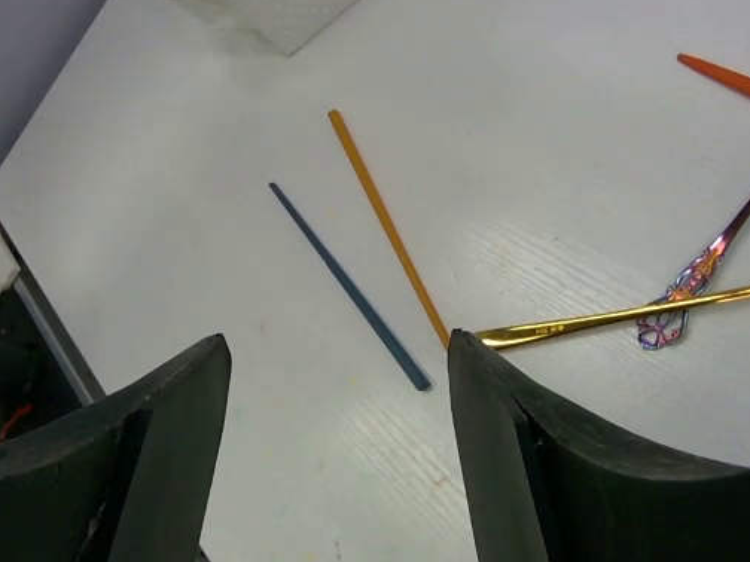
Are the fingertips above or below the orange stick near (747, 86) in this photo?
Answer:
In the photo, the fingertips are below the orange stick near (747, 86).
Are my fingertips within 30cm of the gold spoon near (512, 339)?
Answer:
yes
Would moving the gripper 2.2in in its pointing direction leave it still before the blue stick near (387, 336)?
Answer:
yes
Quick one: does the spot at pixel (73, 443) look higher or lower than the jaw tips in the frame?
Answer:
The spot at pixel (73, 443) is lower in the frame.
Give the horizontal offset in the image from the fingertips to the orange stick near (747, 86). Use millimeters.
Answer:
Roughly 185mm to the right.
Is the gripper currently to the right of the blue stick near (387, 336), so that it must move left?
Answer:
no
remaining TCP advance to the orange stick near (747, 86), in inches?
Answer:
Estimated 6.1in.
